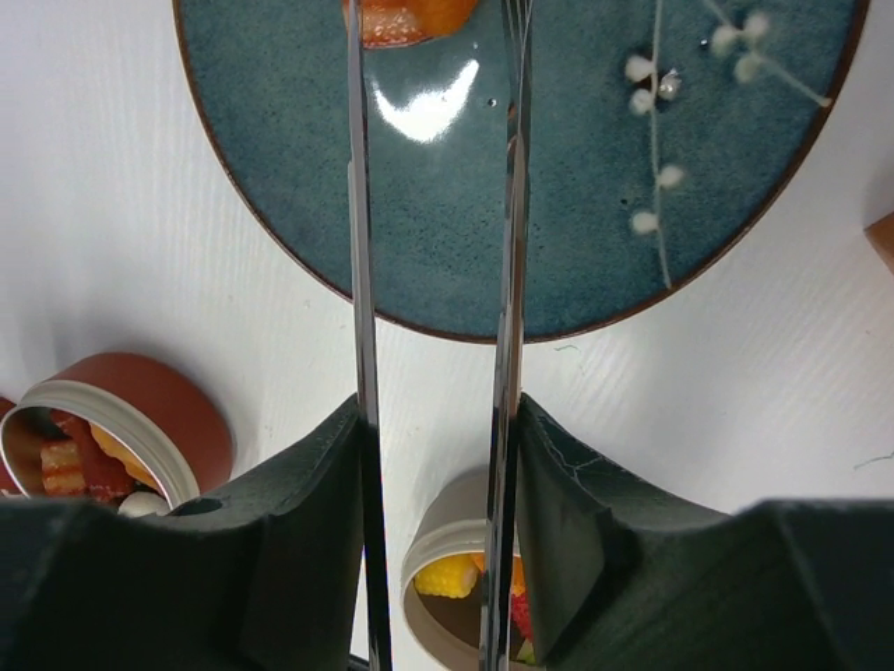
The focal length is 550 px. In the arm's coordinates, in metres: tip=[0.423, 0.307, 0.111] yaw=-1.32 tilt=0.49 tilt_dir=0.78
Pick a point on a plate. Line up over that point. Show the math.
Plate: pixel (650, 181)
Going straight down, the gripper lands at: (492, 296)
Gap right in the image ≈ 0.052 m
Gap up in the image ≈ 0.047 m
Image right, in the arm's axes = (cos(yaw), sin(yaw)) = (cos(-1.32), sin(-1.32)) = (0.248, -0.969)
Image up, in the arm's axes = (-sin(yaw), cos(yaw)) = (0.969, 0.248)
Move = gap right * image right + gap up * image up = 0.052 * (0.248, -0.969) + 0.047 * (0.969, 0.248) = (0.058, -0.039) m
Goal = tip + move = (0.423, 0.307) + (0.058, -0.039) = (0.481, 0.268) m
Distance to move = sqrt(0.058^2 + (-0.039)^2) = 0.070 m
Lined up before the move (within 0.02 m)? 0.070 >= 0.02, so no
